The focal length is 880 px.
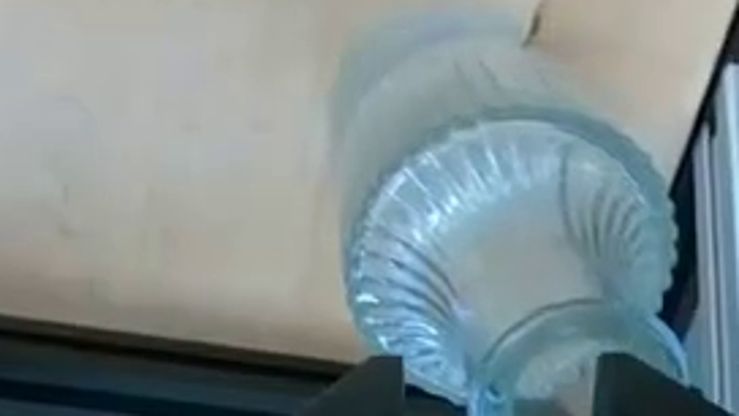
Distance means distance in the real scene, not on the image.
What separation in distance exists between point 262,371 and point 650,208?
0.138 meters

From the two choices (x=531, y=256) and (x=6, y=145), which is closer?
(x=531, y=256)

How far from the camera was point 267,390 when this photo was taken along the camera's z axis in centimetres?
24.5

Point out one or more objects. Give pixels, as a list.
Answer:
- clear ribbed vase [506, 251]

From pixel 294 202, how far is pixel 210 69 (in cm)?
4.2

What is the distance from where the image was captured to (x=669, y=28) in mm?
227

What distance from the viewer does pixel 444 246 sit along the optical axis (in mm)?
145

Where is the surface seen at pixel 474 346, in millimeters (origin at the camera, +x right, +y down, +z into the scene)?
(16, 21, 130)

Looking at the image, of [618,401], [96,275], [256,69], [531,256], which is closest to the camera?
[618,401]

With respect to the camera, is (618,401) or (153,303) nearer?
(618,401)

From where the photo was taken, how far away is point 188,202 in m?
0.238

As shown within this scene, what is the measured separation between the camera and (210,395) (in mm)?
242

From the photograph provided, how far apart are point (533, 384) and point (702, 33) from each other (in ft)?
0.485

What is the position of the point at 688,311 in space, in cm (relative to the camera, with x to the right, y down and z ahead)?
(8.8, 2.8, 23.6)

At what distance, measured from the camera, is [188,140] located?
231 mm

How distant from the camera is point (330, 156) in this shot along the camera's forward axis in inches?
9.27

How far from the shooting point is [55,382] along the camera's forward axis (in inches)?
9.39

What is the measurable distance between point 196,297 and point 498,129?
0.129 metres
